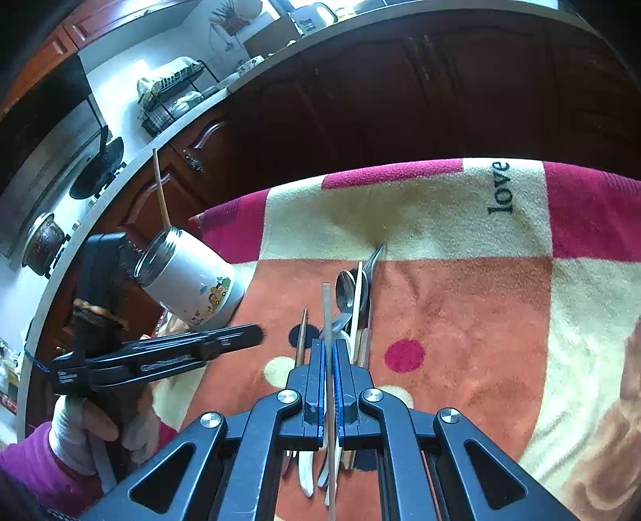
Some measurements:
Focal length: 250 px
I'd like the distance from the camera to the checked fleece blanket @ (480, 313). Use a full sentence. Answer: The checked fleece blanket @ (480, 313) is at a depth of 0.165 m.
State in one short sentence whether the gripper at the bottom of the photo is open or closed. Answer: The gripper is closed or nearly closed, with its jaws around a thin stick.
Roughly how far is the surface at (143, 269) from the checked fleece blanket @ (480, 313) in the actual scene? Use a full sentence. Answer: Going straight from the surface at (143, 269) to the checked fleece blanket @ (480, 313) covers 0.341 m.
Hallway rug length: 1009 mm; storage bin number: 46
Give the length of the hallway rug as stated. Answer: 1009 mm
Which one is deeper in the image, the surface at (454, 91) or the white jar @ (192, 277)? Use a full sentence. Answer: Of the white jar @ (192, 277) and the surface at (454, 91), the one farther from the camera is the surface at (454, 91).
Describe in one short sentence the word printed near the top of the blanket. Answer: The word "love" is printed in dark letters on a cream patch.
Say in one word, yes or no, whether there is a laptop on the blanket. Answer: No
